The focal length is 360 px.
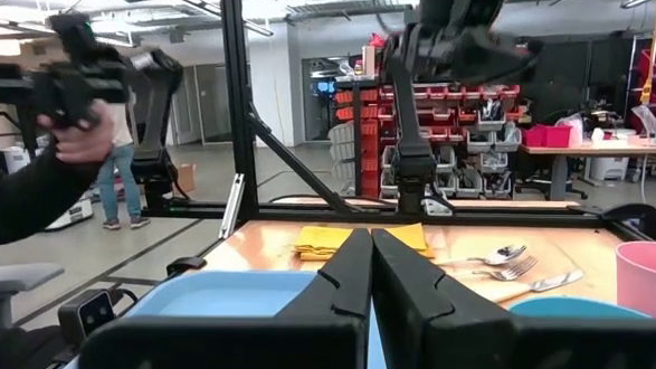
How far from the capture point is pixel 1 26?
14.033 feet

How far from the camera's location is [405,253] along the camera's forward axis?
8.4cm

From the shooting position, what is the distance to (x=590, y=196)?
3.015m

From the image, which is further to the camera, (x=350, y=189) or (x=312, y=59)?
(x=312, y=59)

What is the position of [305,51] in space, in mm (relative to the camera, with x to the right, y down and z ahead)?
(-306, -1817, 4938)

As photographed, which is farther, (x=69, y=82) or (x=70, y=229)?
(x=70, y=229)

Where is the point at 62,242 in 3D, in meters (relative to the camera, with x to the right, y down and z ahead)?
(-2.148, 0.464, 2.922)

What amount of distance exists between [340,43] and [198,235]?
3297mm

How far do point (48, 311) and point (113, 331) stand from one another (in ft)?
8.029

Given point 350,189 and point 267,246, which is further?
point 350,189

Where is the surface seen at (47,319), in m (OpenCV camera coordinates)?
(-1.424, 0.683, 1.840)

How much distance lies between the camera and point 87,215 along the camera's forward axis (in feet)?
11.259

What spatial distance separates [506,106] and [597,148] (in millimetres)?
511

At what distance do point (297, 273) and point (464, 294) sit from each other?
1.505 ft

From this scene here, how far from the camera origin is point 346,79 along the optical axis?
2469 millimetres

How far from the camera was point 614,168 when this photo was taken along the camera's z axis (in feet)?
10.892

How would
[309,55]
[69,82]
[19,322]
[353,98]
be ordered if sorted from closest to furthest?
[69,82]
[19,322]
[353,98]
[309,55]

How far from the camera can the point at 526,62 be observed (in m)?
0.385

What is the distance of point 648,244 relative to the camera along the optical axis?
34.9 centimetres

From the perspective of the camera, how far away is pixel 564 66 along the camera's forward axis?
3.377 meters

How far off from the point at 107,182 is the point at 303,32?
313.9cm

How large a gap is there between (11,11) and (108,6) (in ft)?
3.274

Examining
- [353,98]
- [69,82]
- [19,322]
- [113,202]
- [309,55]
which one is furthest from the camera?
[309,55]
